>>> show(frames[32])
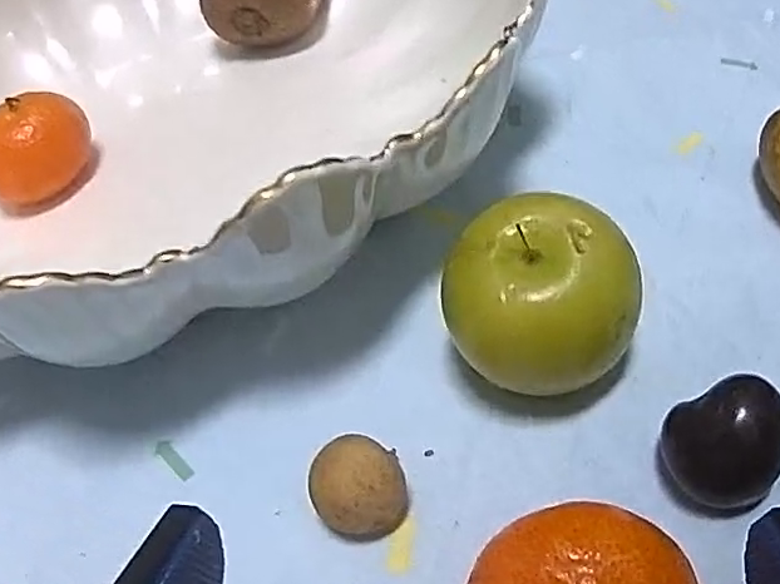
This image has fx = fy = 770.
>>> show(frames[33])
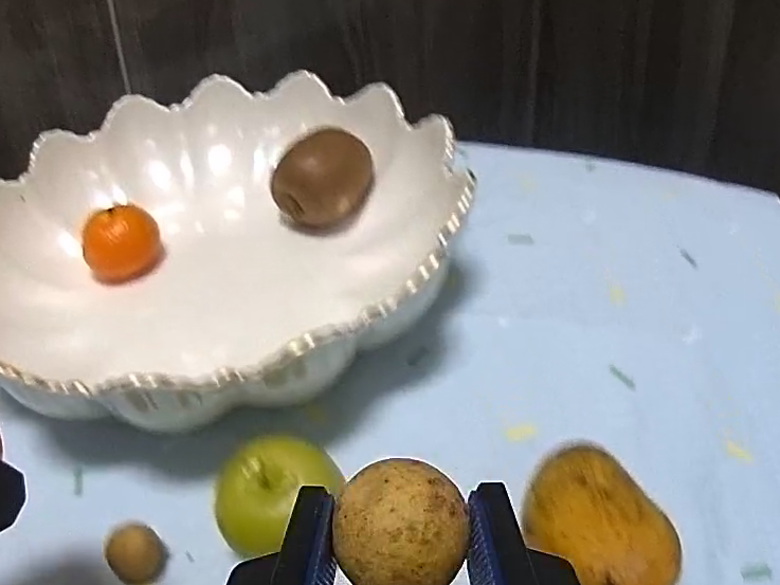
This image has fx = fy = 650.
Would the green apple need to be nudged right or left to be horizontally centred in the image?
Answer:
right
